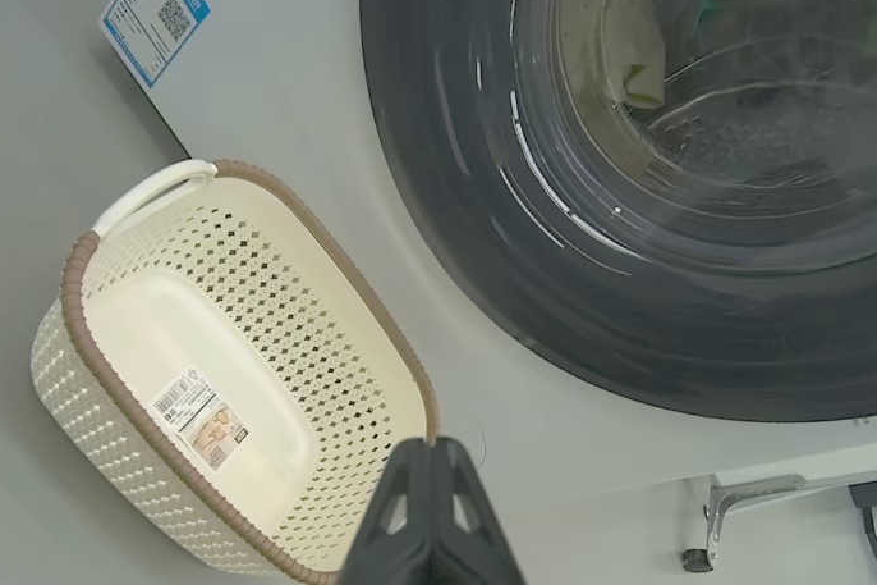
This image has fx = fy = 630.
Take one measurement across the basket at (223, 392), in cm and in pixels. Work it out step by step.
Real size ≈ 25.0 cm
Endpoints: (122, 494), (351, 265)
Apparent size = sqrt((351 - 122)^2 + (494 - 265)^2) = 324 px
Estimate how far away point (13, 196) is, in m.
0.488
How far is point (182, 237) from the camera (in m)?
0.525
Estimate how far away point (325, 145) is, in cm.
51.6
